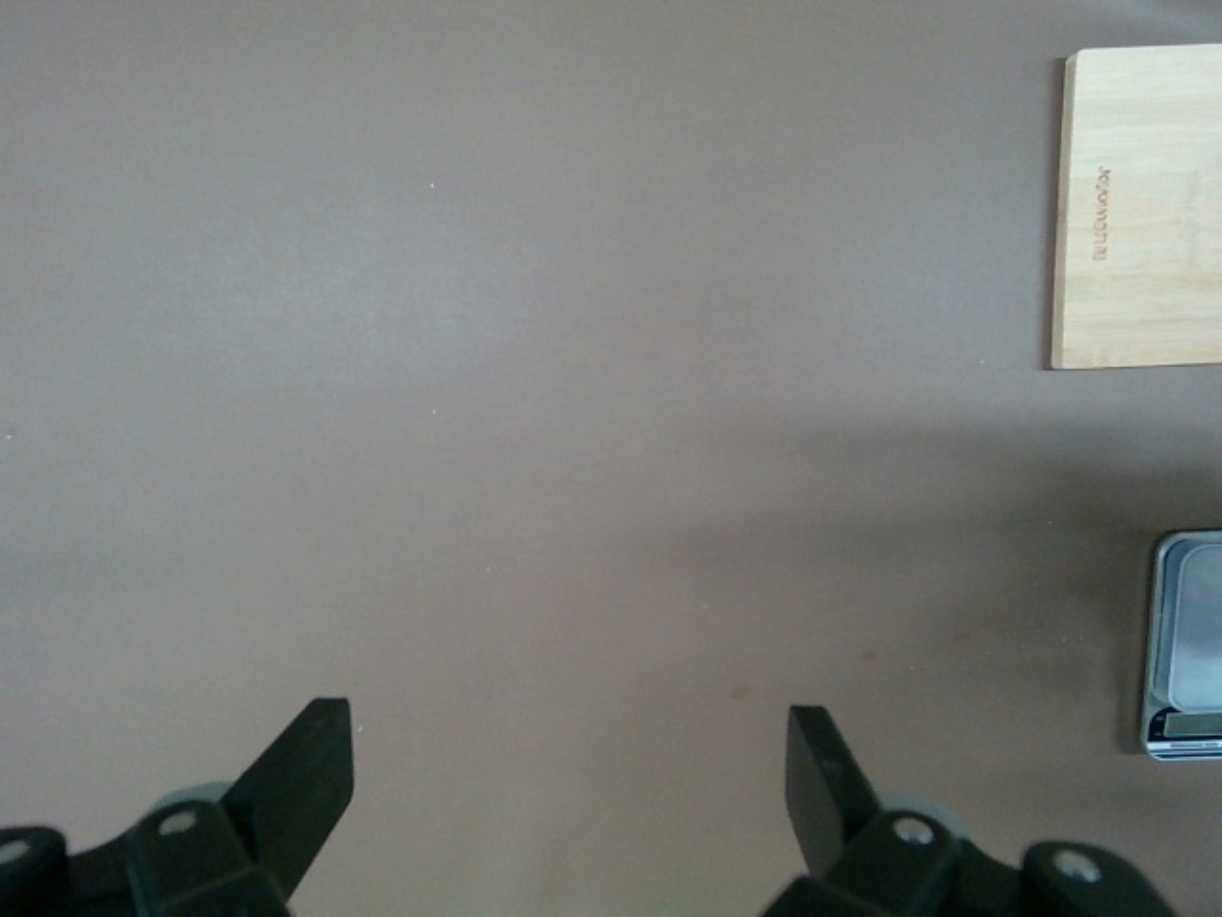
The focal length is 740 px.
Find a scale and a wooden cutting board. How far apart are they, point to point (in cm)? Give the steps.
Scale: pixel (1186, 640), depth: about 60.2 cm
Wooden cutting board: pixel (1146, 209), depth: about 58.2 cm
Offset in the image plane: about 35.0 cm
Depth offset = 60.2 - 58.2 = 2.0 cm
Straight-line distance = sqrt(offset in the image plane^2 + depth offset^2) = sqrt(35.0^2 + 2.0^2) = 35.1 cm
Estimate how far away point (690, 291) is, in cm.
59.2
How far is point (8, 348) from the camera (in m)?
0.587
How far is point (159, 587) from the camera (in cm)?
61.7
